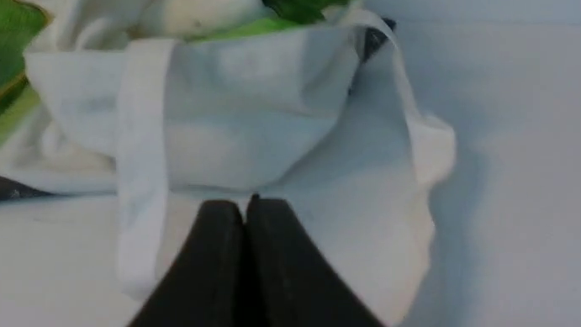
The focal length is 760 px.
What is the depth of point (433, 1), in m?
0.58
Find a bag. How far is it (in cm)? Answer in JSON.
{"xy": [138, 113], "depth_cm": 34.2}
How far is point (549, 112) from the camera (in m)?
0.47
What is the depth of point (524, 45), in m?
0.54
